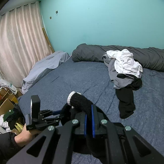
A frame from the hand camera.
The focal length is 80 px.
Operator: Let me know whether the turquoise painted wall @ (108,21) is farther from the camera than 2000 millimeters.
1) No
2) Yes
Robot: 1
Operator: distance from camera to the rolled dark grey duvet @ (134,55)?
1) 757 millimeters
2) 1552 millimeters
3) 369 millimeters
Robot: 1
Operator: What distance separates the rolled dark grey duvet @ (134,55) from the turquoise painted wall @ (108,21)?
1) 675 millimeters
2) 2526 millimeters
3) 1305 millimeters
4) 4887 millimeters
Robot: 1
